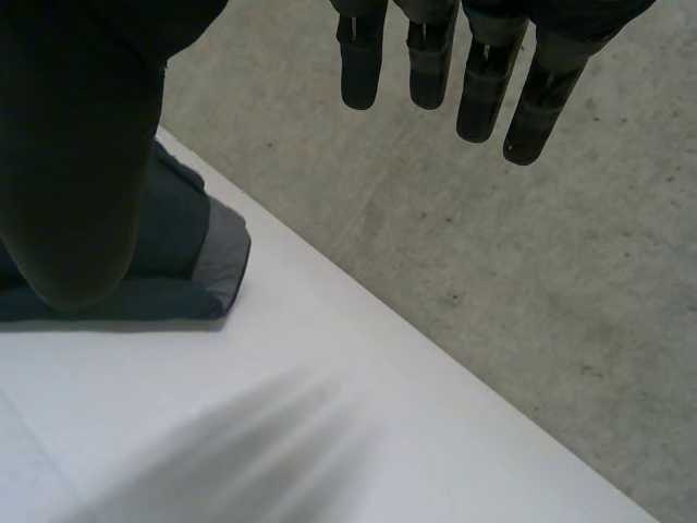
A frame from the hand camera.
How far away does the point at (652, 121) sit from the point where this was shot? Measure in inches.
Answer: 21.7 inches
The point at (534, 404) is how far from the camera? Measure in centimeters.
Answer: 61.5 centimeters
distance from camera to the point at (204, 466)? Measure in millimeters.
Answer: 233 millimeters
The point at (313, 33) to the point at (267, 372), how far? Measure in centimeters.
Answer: 62.2 centimeters
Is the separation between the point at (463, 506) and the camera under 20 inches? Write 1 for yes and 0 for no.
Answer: 1
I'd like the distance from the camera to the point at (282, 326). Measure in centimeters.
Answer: 42.8 centimeters
